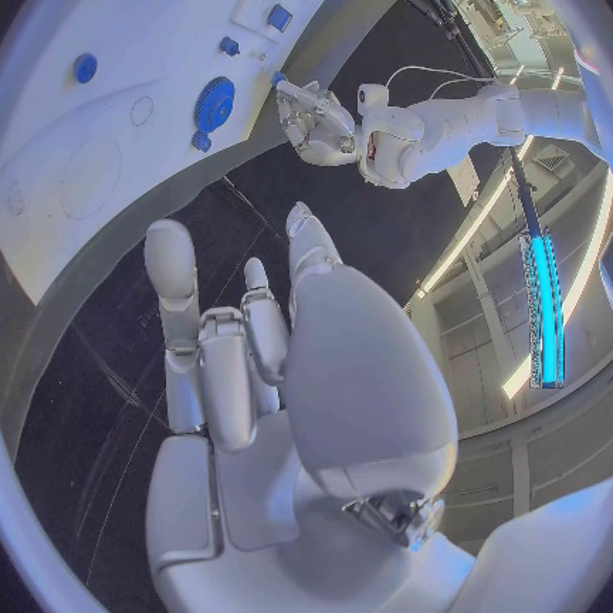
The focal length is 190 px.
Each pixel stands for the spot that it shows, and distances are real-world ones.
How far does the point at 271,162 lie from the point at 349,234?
522 mm

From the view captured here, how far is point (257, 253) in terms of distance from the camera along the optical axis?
83.9 centimetres

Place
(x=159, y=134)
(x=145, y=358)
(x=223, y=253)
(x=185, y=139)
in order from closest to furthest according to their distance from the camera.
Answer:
1. (x=159, y=134)
2. (x=185, y=139)
3. (x=145, y=358)
4. (x=223, y=253)

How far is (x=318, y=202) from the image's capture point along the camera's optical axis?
0.942 meters

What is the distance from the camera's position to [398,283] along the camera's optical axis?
1.139m

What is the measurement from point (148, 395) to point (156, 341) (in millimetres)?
159

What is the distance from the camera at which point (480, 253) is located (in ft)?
7.233

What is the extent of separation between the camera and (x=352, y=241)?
1033mm

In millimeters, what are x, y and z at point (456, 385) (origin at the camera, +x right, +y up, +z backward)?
(2099, -925, -2127)

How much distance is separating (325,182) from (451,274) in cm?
248.1

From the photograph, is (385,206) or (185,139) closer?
(185,139)

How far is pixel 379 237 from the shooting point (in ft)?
3.378

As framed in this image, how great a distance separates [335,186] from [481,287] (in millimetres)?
2362

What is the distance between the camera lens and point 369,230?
101.3cm

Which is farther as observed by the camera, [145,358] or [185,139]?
[145,358]

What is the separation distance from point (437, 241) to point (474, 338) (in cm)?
206.3

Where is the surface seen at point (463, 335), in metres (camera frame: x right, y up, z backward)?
(2.310, -0.377, -2.249)

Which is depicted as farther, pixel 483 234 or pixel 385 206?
pixel 483 234

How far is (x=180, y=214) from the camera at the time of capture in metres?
0.621

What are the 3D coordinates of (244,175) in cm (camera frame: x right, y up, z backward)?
(-31.6, 52.6, -84.7)

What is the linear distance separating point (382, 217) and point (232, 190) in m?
0.808

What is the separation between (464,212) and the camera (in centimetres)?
94.4

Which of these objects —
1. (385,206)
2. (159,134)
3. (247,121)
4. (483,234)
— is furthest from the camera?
(483,234)
